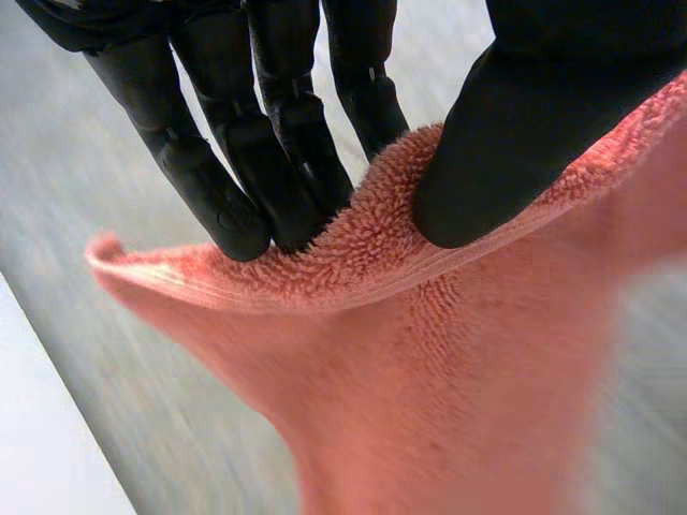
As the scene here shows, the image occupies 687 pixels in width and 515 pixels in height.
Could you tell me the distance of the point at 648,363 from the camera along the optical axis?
1.734 feet

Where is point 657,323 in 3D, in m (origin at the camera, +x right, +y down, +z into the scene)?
(0.403, 0.080, 0.537)

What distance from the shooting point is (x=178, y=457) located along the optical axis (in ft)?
1.935

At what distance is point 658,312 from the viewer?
21.24 inches

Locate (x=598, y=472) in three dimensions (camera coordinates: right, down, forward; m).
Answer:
(0.307, 0.256, 0.504)

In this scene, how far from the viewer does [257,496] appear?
1.817ft

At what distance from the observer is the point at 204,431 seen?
0.585m

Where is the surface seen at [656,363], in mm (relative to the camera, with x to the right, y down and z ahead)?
(394, 129, 527)

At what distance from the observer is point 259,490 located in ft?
1.816

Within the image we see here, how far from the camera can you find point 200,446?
0.584 metres

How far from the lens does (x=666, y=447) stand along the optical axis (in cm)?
50.1

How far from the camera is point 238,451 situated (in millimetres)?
569

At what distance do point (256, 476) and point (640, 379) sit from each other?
0.511m

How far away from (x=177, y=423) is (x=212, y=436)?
0.057 m
